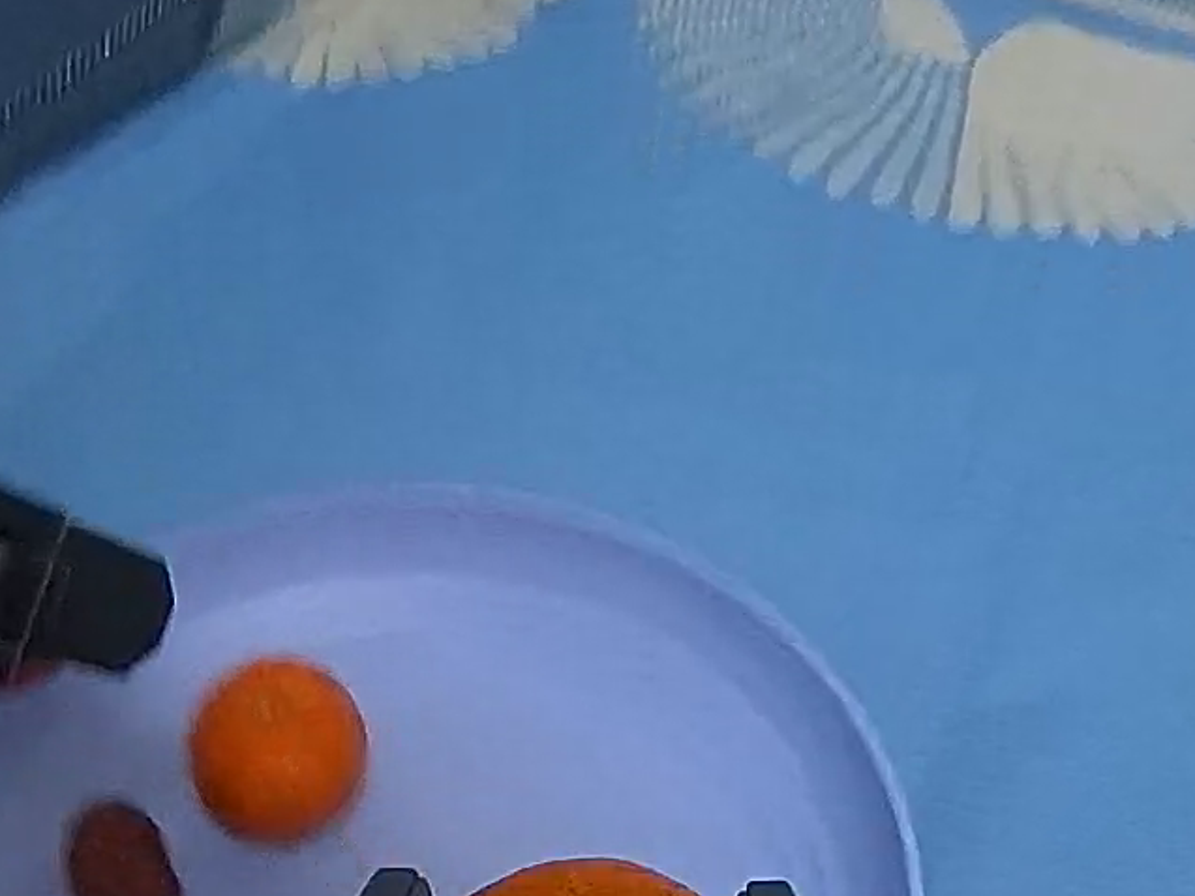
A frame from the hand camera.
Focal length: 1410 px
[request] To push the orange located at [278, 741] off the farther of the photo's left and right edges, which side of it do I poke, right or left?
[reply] left
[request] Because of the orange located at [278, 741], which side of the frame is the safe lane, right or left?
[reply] right
